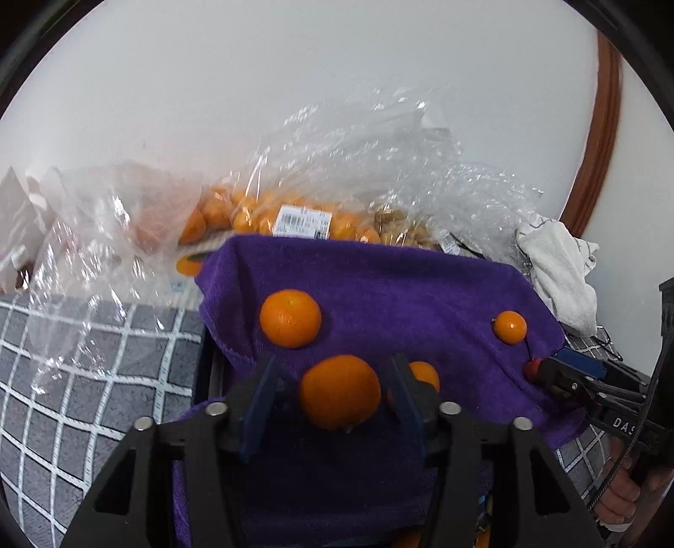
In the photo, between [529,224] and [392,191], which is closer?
[392,191]

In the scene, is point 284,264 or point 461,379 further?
point 284,264

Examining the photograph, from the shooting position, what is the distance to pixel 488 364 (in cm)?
18.9

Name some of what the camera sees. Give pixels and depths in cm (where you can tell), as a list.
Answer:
- crumpled white cloth (560, 275)
- grey checked cover (84, 379)
- large orange (341, 390): 10.4 cm
- purple towel (378, 287): 23.5 cm

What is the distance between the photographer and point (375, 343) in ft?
0.619

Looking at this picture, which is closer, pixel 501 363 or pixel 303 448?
pixel 303 448

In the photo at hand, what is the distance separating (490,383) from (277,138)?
12.92 inches

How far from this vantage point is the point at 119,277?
16.0cm

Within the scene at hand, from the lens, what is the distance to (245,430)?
67 mm

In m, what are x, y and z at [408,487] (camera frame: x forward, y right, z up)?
(0.110, 0.042, -0.108)

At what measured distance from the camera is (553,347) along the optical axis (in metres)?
0.195

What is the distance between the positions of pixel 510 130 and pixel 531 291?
301 mm

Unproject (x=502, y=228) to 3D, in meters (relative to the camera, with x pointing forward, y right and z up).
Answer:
(0.346, 0.274, 0.103)

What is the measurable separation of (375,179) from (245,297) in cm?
22.6

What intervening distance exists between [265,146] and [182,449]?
0.296 m

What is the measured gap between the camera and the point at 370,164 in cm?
29.8

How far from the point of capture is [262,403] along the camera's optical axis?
0.278 feet

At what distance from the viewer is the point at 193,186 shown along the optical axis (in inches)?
9.19
